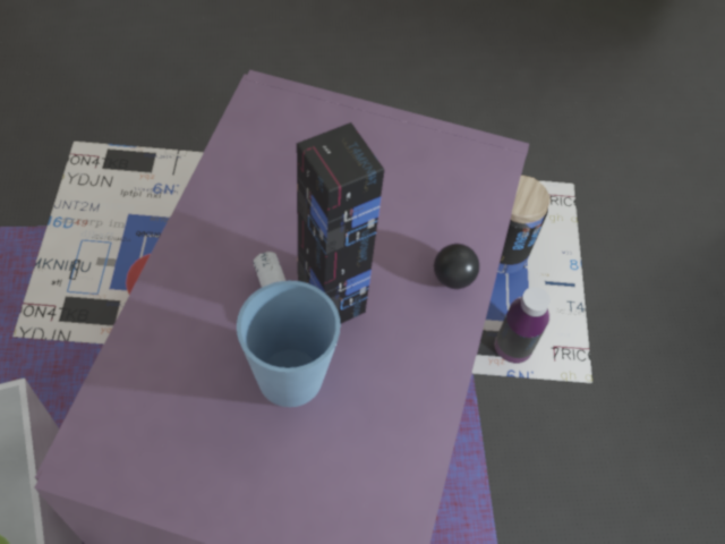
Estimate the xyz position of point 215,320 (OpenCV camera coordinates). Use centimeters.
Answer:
(-12.3, 4.0, 70.1)

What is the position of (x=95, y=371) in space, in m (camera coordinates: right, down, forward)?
(-0.214, 0.080, 0.670)

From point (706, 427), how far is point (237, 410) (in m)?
1.268

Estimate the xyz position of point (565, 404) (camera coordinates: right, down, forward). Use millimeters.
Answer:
(403, 261, 1651)

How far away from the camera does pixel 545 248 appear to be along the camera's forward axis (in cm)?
110.0

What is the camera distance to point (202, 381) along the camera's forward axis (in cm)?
67.1

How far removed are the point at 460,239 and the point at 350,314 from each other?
0.435 feet

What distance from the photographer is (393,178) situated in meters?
0.791

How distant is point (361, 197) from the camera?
22.05 inches

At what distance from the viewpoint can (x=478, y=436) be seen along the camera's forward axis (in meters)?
0.957

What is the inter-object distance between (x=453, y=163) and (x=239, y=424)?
1.073 feet

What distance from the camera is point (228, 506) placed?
0.621 m

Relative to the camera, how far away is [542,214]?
97.4 centimetres

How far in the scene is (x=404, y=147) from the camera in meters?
0.812

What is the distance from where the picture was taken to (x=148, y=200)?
1.101 meters
